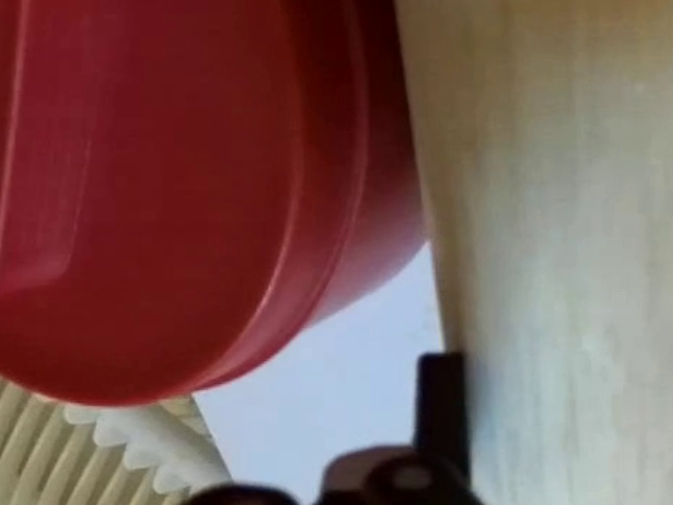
From this vantage point, how far off is the spot at column 137, row 76 in inches? A rough figure will do.
=> roughly 7 in
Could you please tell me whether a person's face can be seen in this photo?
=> No, there isn't one.
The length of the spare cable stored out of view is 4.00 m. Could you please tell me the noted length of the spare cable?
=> The spare cable is noted as 4.00 m long.
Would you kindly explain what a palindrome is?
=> A palindrome is a word or phrase that reads the same forwards and backwards, such as "level".
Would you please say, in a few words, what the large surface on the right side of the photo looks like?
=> Pale, wood-like surface
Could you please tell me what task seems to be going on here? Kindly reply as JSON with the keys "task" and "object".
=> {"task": "approaching or handling an object with the gripper", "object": "red container"}
